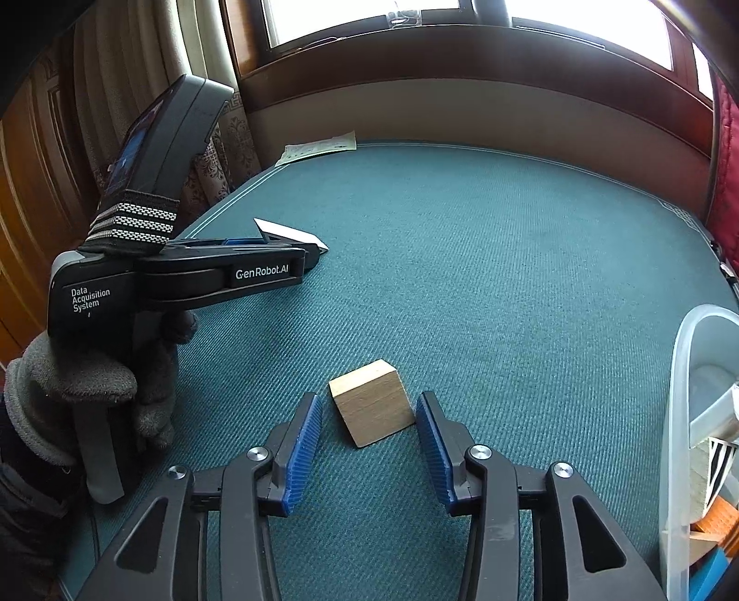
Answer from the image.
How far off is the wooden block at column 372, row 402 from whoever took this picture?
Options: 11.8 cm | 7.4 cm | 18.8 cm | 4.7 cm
11.8 cm

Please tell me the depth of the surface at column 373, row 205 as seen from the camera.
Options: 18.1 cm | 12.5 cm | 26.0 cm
26.0 cm

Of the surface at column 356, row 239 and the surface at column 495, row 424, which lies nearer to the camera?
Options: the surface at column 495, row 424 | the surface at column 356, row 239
the surface at column 495, row 424

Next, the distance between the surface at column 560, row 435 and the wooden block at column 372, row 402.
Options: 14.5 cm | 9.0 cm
9.0 cm

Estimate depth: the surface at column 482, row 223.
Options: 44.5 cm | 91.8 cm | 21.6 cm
21.6 cm

